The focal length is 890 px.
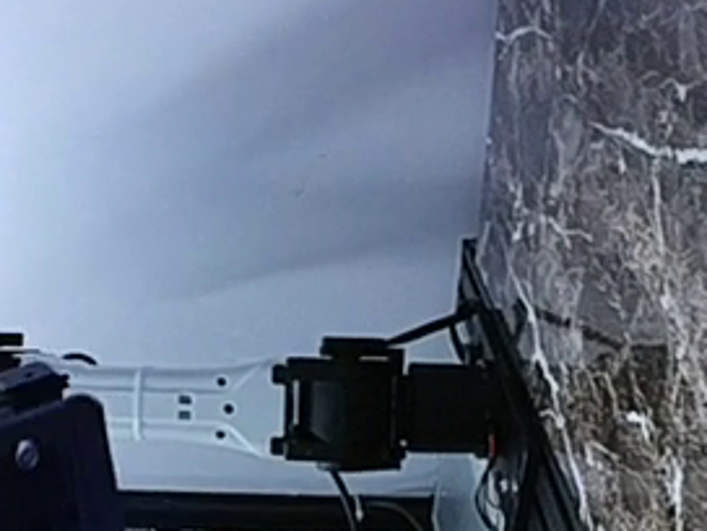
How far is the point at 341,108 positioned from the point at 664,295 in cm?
43.2

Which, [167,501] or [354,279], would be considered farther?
[167,501]

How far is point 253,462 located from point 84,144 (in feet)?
1.148

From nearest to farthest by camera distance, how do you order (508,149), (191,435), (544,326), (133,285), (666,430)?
(666,430) → (544,326) → (191,435) → (508,149) → (133,285)

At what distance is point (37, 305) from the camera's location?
2.614 feet

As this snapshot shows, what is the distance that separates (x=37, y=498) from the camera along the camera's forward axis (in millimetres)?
206

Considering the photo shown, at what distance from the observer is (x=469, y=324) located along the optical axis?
72.1 cm

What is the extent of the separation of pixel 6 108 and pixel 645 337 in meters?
0.578

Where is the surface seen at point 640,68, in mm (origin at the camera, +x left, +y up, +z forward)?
(-124, 87, 370)

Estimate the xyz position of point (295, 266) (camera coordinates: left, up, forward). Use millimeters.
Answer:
(52, -1, 789)

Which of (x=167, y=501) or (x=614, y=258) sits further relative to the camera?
(x=167, y=501)

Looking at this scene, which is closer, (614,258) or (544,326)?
(614,258)

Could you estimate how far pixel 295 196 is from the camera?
29.99 inches

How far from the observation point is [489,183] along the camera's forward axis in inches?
27.17

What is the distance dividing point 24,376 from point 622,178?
278mm

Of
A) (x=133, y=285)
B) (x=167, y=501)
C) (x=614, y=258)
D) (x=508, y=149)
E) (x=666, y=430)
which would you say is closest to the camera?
(x=666, y=430)

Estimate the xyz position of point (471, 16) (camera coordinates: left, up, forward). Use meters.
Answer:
(-0.094, 0.199, 0.692)

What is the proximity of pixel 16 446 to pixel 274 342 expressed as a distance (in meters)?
0.608

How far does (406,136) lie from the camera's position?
73.7cm

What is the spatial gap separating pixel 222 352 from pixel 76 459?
61.4 centimetres

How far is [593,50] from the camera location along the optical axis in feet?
1.427

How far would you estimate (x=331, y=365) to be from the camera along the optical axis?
0.559 metres

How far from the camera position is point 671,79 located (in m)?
0.337
